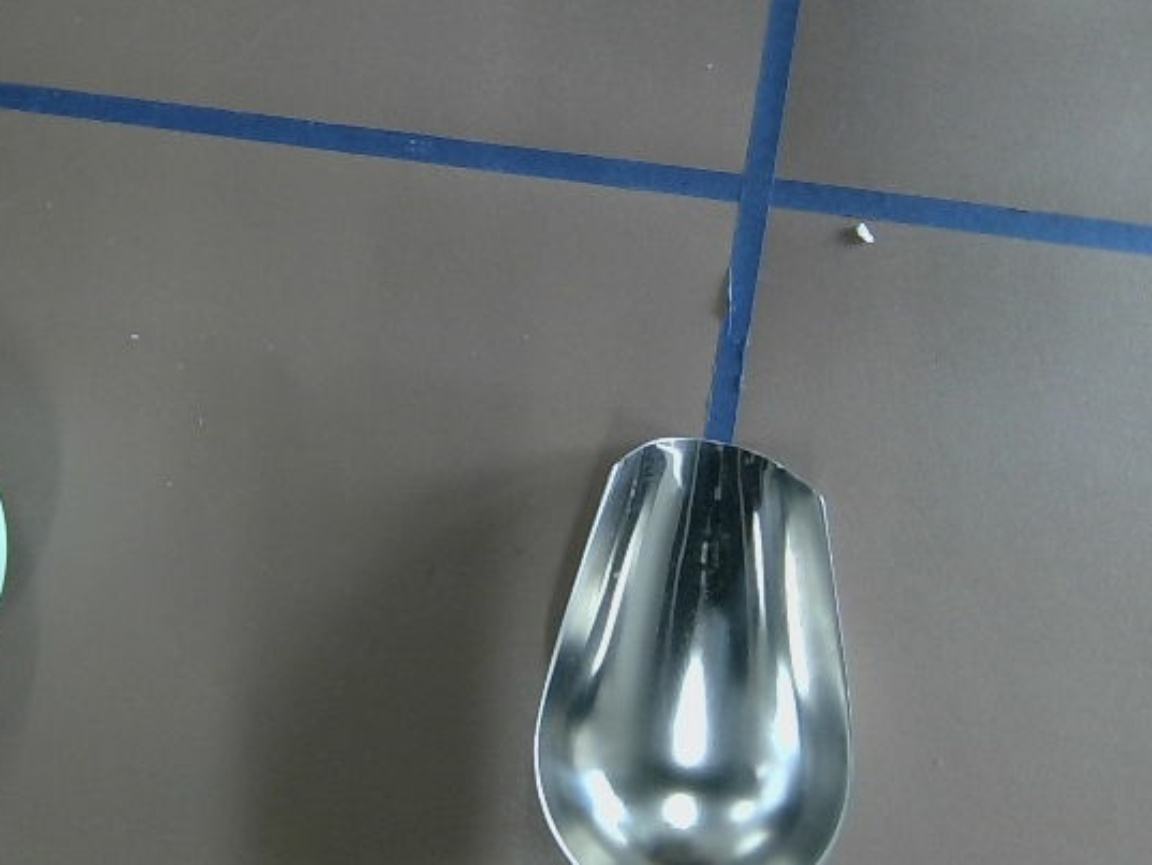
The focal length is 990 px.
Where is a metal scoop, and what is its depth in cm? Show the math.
Position in the image: (691, 750)
Opposite edges: (550, 669), (844, 669)
Span in pixels = 844 - 550 = 294 px
Physical span ~ 9.5 cm
Depth = focal length * physical span / span in pixels = 990 * 9.5 / 294 = 32.0 cm
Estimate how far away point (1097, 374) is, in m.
0.34
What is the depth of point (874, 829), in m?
0.34
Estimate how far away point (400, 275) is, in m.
0.36
